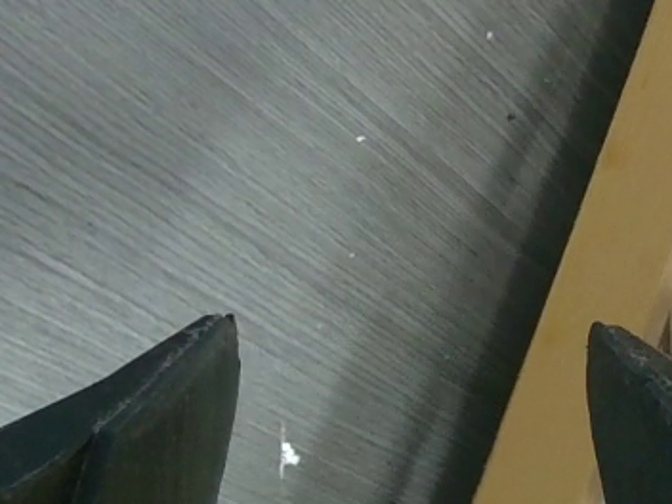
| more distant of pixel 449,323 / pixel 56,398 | pixel 449,323 |
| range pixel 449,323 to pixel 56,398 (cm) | 15.8 |
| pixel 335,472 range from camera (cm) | 34.4 |
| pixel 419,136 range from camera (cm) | 32.9 |
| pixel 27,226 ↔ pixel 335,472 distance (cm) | 15.6 |
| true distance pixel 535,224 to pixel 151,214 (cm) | 17.0 |
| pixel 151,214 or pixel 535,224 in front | pixel 151,214 |
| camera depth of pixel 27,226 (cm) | 27.4 |
